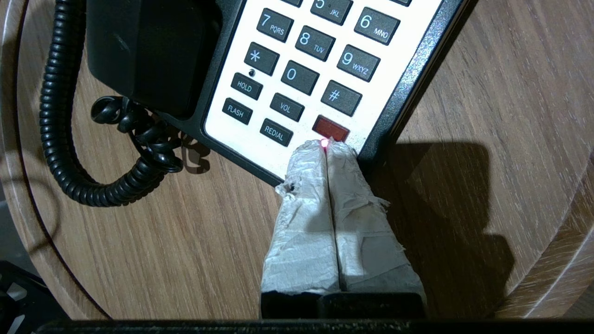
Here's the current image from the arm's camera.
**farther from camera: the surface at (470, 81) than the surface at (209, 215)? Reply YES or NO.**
NO.

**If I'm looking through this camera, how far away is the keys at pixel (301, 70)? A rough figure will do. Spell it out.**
Thirteen centimetres.

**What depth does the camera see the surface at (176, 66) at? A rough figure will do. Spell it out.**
Thirteen centimetres.

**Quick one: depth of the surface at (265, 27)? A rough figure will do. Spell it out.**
Thirteen centimetres.

